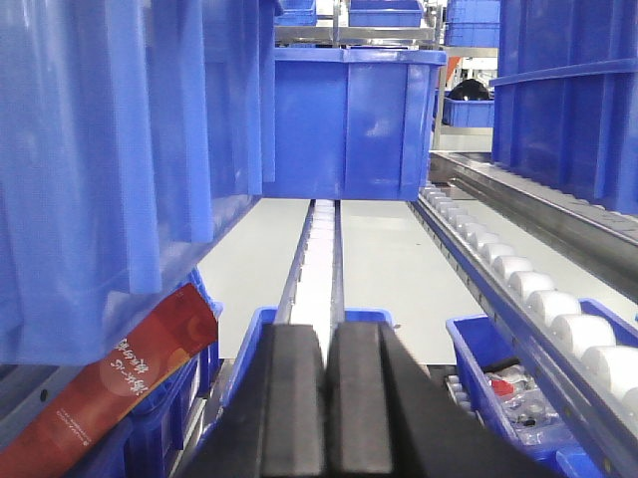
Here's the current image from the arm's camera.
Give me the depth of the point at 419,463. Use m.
Estimated at 0.066 meters.
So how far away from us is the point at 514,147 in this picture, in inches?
Looks like 32.5 inches.
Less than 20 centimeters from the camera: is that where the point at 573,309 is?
No.
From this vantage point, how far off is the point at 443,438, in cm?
The point at 443,438 sits about 7.0 centimeters away.
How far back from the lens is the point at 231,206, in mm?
That's 351 millimeters.
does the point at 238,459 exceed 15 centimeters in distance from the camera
No.
